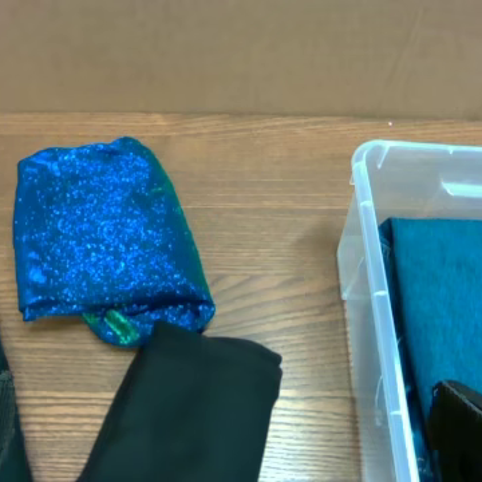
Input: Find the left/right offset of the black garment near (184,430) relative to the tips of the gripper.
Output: 2.7 cm left
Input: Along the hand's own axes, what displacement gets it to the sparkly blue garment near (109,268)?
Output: 10.1 cm left, then 12.4 cm down, then 27.4 cm forward
